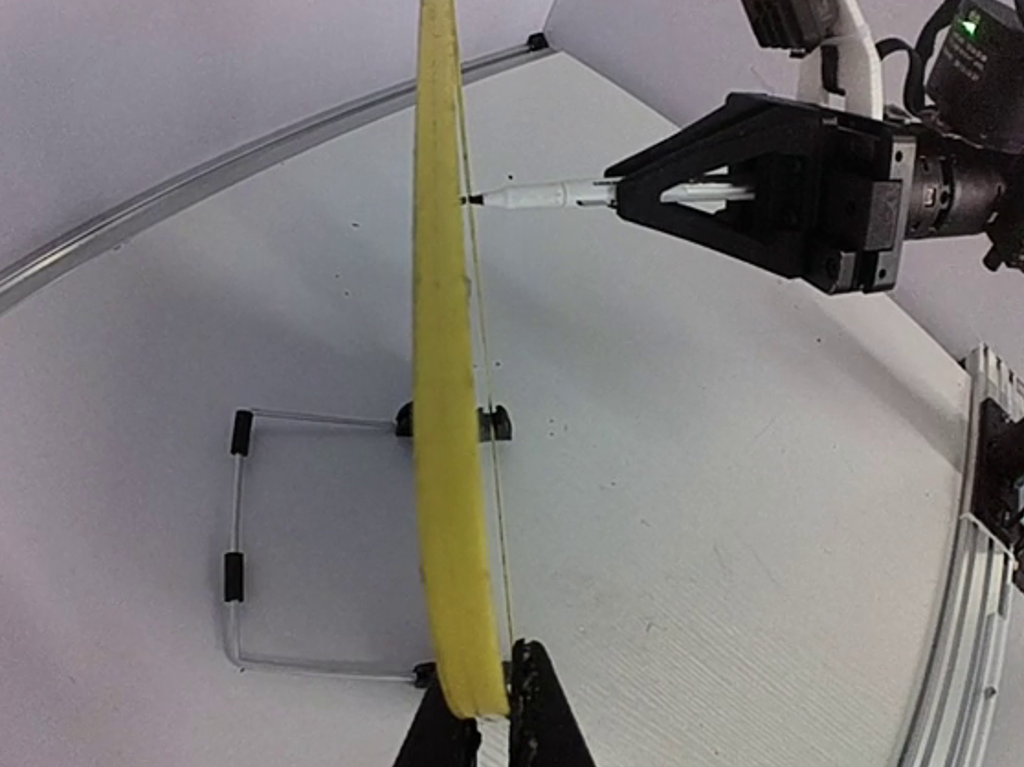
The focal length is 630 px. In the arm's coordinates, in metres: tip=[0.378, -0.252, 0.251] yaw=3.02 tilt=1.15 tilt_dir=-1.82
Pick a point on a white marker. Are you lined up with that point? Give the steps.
White marker: pixel (571, 193)
Where the gripper would land if it went straight down: (368, 737)
Gap right in the picture: about 0.033 m
Gap up in the picture: about 0.162 m
Picture right, in the arm's axes = (cos(yaw), sin(yaw)) = (cos(3.02), sin(3.02)) = (-0.993, 0.121)
Picture up, in the arm's axes = (-sin(yaw), cos(yaw)) = (-0.121, -0.993)
Move = gap right * picture right + gap up * picture up = 0.033 * (-0.993, 0.121) + 0.162 * (-0.121, -0.993) = (-0.052, -0.157) m
New position = tip + move = (0.378, -0.252) + (-0.052, -0.157) = (0.326, -0.409) m
Length of the move = sqrt((-0.052)^2 + (-0.157)^2) = 0.165 m
Lined up (within 0.02 m)? 0.165 >= 0.02, so no
